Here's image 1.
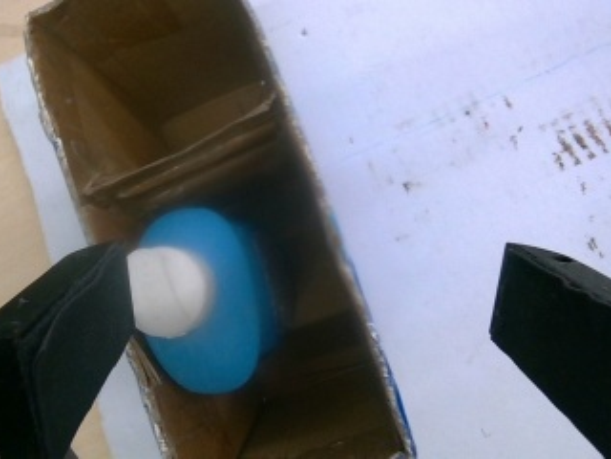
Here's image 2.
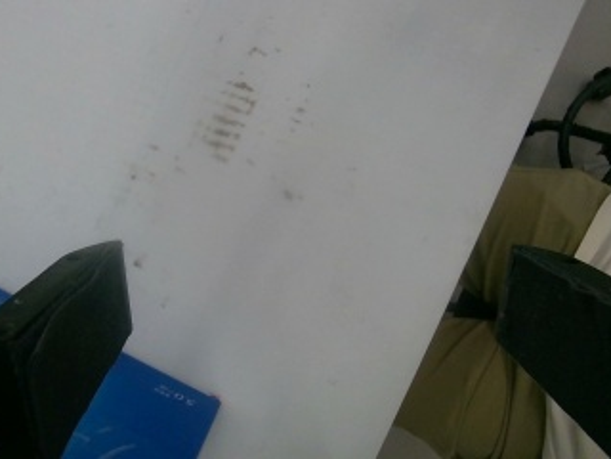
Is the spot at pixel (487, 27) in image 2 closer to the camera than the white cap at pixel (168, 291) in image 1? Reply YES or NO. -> NO
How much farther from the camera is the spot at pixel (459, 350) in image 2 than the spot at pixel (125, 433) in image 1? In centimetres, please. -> 17.7
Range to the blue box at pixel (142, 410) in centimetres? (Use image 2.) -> 27.8
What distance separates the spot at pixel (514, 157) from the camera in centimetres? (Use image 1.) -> 33.8
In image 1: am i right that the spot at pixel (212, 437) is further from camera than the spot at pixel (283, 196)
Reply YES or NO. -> NO
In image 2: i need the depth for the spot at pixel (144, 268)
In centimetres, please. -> 35.2
